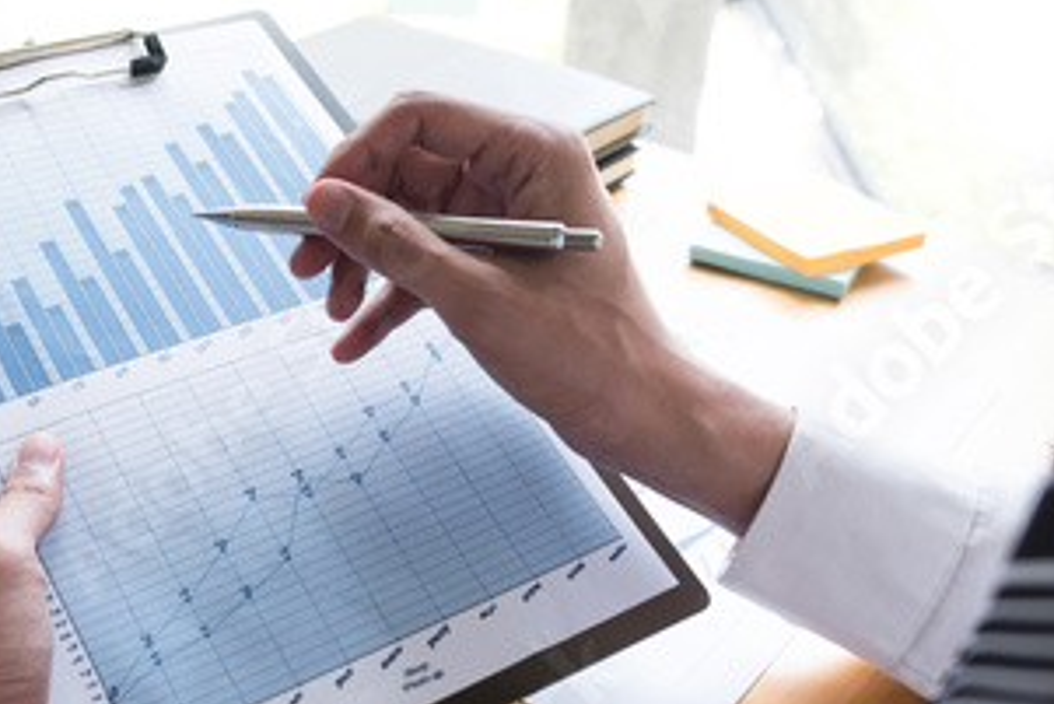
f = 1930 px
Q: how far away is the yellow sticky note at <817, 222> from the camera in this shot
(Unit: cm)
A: About 88.5 centimetres
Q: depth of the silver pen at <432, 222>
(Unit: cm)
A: About 64.8 centimetres
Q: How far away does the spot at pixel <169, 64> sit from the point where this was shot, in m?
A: About 0.730 metres
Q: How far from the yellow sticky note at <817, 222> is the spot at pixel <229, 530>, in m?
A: About 0.396 metres
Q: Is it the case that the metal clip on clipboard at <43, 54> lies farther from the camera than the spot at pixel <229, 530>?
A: Yes
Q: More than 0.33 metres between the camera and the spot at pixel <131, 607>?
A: Yes
